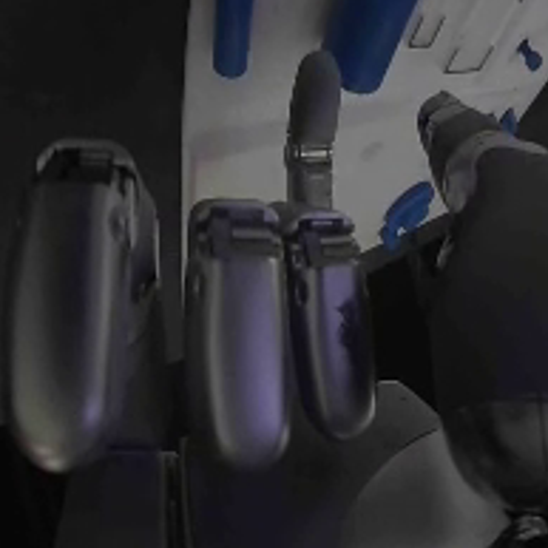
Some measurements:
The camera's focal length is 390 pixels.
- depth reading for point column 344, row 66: 14 cm
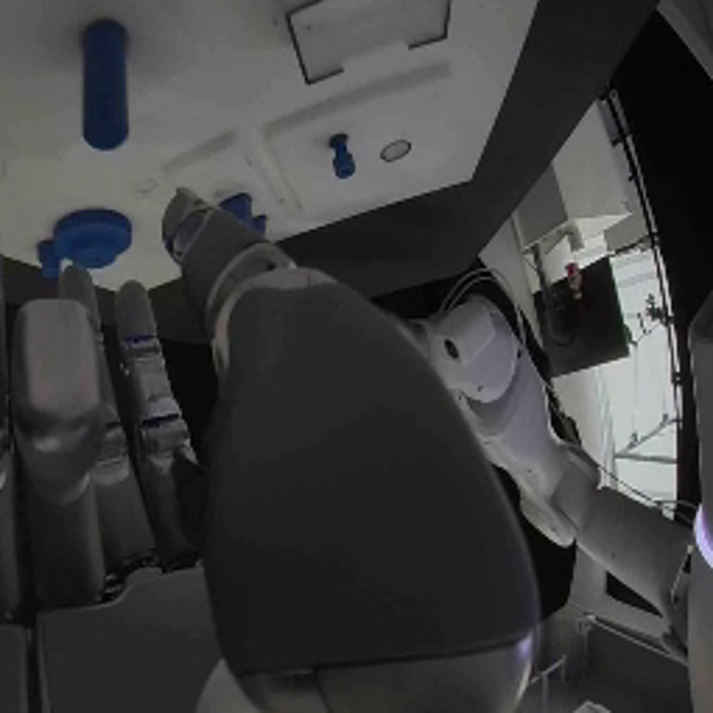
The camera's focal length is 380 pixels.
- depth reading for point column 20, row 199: 15 cm
